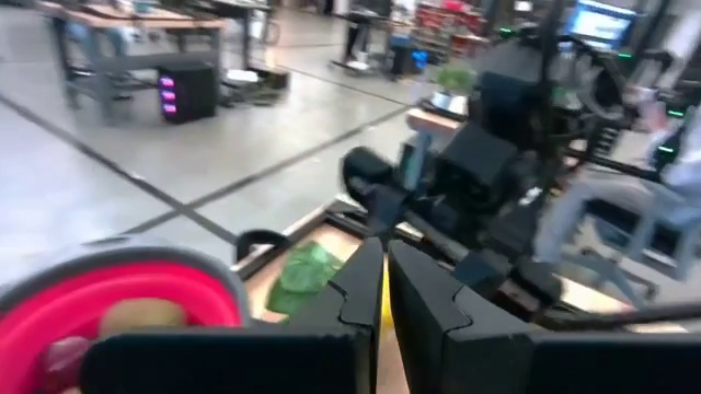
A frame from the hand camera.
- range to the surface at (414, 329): 8 centimeters.
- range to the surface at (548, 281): 23 centimeters.
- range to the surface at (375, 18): 532 centimeters.
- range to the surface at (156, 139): 292 centimeters.
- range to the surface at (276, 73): 444 centimeters.
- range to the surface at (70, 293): 31 centimeters.
